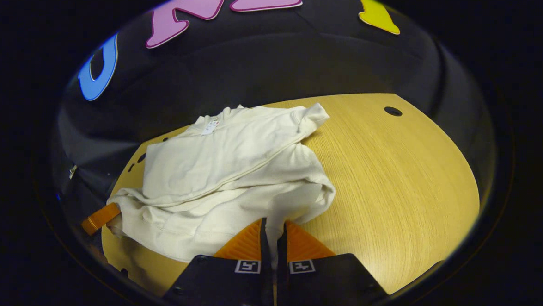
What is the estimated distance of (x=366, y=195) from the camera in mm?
174

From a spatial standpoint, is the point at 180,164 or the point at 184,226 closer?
the point at 184,226

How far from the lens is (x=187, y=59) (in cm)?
24.8

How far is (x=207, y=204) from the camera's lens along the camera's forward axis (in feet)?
0.682

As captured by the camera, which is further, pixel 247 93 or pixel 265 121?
pixel 247 93

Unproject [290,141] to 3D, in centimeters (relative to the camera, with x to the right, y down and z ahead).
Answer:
(3.4, -2.3, 25.8)

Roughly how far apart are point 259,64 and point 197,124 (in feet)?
0.924

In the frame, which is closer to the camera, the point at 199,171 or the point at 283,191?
the point at 283,191

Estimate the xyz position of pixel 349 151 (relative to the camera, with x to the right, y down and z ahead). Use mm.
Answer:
(140, -4, 241)

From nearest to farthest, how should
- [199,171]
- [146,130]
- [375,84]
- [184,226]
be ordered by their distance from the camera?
[184,226]
[199,171]
[375,84]
[146,130]

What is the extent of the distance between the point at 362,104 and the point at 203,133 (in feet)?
1.518

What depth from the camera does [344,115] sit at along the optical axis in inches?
12.78

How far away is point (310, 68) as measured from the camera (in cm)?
32.3

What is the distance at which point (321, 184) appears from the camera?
0.192 m

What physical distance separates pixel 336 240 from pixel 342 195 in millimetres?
73

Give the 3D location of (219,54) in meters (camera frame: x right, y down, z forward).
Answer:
(-0.121, -0.266, 0.261)

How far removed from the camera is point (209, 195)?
0.733ft

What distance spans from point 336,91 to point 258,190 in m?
0.409

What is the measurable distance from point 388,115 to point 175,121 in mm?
667

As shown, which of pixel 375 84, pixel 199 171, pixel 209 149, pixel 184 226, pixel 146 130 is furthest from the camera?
pixel 146 130

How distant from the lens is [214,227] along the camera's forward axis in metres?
0.160

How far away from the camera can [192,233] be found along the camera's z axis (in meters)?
0.160

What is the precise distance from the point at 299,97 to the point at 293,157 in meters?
0.277
